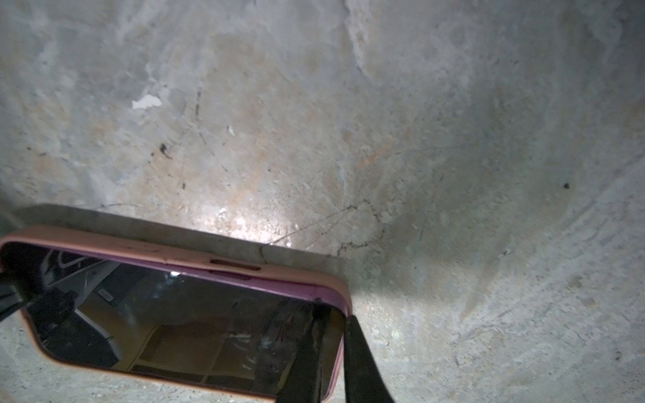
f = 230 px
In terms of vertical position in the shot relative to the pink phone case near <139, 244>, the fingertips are further down.
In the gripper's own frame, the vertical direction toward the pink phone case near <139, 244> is up.
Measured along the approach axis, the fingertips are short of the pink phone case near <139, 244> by 1.7 cm.
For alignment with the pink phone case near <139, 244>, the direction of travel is left.
